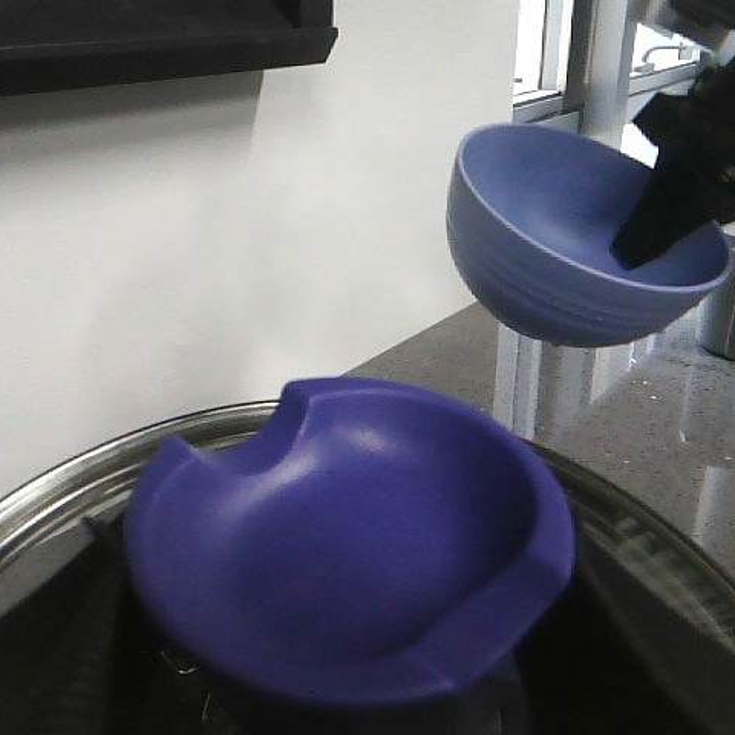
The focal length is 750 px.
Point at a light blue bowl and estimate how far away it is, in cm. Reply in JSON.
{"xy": [542, 198], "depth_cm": 42.6}
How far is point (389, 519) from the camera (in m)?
0.098
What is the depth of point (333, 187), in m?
0.649
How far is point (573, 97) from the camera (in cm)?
159.8
